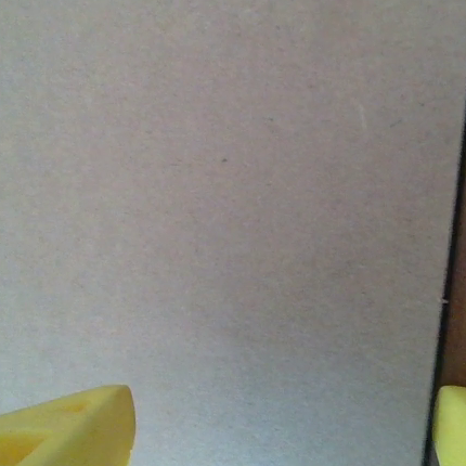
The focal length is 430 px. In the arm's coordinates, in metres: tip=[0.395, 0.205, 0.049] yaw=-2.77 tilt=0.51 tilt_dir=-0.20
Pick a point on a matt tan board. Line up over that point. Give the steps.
Matt tan board: pixel (195, 185)
Going straight down, the gripper lands at: (315, 370)
Gap right in the picture ≈ -0.036 m
Gap up in the picture ≈ 0.046 m
Picture right, in the arm's axes = (cos(yaw), sin(yaw)) = (cos(-2.77), sin(-2.77)) = (-0.932, -0.363)
Picture up, in the arm's axes = (-sin(yaw), cos(yaw)) = (0.363, -0.932)
Move = gap right × picture right + gap up × picture up = -0.036 × (-0.932, -0.363) + 0.046 × (0.363, -0.932) = (0.050, -0.030) m
New position = tip + move = (0.395, 0.205) + (0.050, -0.030) = (0.445, 0.175) m
Distance to move = √(0.050² + (-0.030)²) = 0.058 m
Already lined up (within 0.02 m)? 0.058 ≥ 0.02, so no
